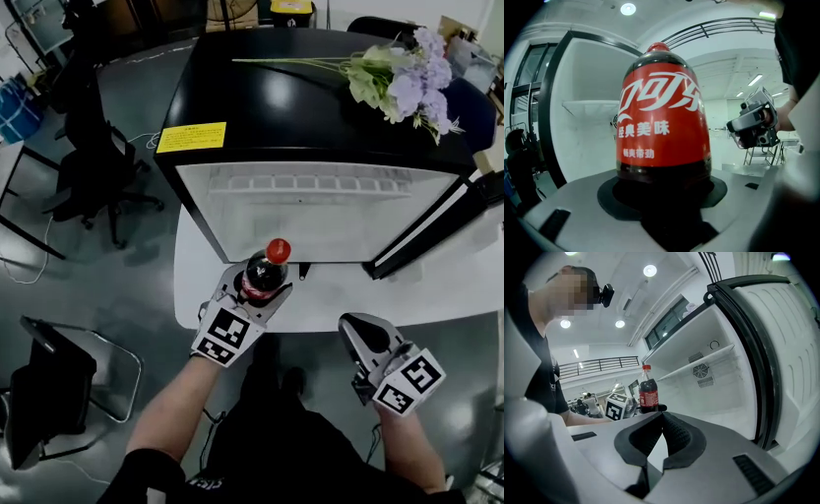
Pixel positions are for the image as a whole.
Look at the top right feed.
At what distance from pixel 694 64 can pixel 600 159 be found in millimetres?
2439

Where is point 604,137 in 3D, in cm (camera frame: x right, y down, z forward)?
(-22.5, 4.6, 25.6)

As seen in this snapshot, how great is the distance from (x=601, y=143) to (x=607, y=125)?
7.2cm

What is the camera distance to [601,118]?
0.25 m

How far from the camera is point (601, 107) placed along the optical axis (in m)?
0.25

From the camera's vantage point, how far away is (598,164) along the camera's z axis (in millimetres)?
223

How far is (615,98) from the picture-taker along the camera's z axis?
0.29 meters

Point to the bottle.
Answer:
[662,118]

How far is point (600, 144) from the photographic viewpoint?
238mm

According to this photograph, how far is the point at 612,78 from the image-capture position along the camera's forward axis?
0.18 meters

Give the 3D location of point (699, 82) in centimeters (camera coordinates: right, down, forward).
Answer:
(148.8, -173.2, 259.1)

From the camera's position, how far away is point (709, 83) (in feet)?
8.49

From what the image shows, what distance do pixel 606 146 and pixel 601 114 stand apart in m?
0.13

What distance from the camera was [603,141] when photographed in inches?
9.86
